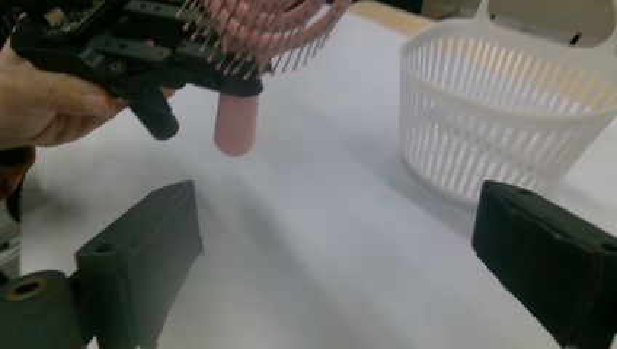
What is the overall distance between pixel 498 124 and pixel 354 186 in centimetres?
12.2

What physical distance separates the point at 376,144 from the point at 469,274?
0.141 metres

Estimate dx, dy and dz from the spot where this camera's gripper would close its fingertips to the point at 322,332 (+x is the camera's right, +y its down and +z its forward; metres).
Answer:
(0.000, 0.093, 0.086)

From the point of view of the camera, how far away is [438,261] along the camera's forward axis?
21.8 cm

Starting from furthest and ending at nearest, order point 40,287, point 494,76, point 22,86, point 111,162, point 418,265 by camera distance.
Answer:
point 111,162, point 494,76, point 418,265, point 22,86, point 40,287

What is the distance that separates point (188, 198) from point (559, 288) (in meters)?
0.089

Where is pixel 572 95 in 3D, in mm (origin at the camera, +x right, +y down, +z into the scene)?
(179, -53, 213)

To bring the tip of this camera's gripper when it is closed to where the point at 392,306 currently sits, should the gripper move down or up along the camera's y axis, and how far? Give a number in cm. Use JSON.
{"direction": "down", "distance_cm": 7.9}

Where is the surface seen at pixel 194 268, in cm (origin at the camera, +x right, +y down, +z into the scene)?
(-8.7, 7.3, 24.2)

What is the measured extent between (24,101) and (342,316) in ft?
0.728

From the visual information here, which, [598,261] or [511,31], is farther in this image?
[511,31]

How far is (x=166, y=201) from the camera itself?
0.079 m

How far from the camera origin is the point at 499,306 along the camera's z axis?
0.194m

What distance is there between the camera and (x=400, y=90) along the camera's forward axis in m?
0.243

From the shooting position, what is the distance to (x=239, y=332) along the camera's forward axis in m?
0.205

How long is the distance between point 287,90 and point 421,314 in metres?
0.288

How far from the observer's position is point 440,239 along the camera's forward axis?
0.229m

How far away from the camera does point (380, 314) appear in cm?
20.0

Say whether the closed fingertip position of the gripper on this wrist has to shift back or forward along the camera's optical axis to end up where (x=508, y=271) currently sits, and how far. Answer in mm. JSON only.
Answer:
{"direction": "back", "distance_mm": 34}

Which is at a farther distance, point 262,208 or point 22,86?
point 262,208

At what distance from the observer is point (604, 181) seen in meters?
0.243

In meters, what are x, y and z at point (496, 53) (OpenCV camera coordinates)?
(0.146, -0.093, 0.243)

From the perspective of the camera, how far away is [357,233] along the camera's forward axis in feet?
0.796

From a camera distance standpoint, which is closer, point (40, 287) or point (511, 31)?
point (40, 287)

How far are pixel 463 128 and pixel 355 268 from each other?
4.66 inches

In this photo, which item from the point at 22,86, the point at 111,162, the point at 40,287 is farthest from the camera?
the point at 111,162

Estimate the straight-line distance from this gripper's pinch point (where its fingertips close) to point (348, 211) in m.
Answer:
0.148
